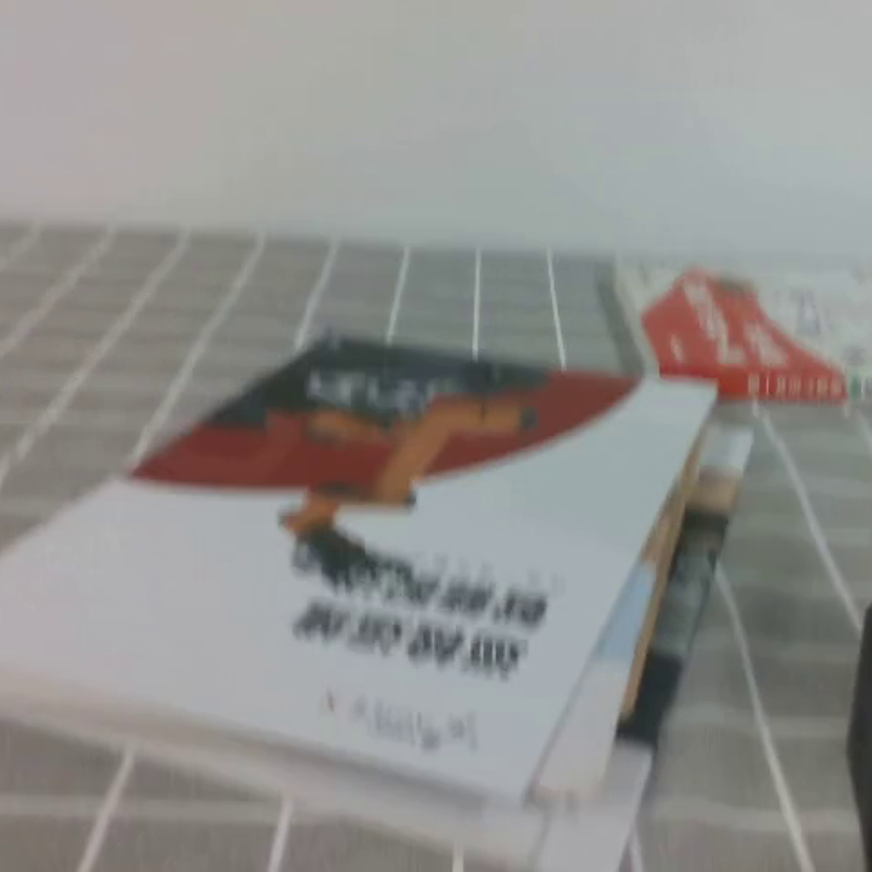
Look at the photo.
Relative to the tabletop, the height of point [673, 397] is 1.8 cm.
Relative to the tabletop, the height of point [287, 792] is 0.0 cm.
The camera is 23.7 cm above the tabletop.
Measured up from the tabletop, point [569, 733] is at 2.0 cm.
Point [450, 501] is 1.5 cm above the tabletop.
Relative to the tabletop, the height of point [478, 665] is 1.8 cm.
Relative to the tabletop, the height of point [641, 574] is 1.9 cm.
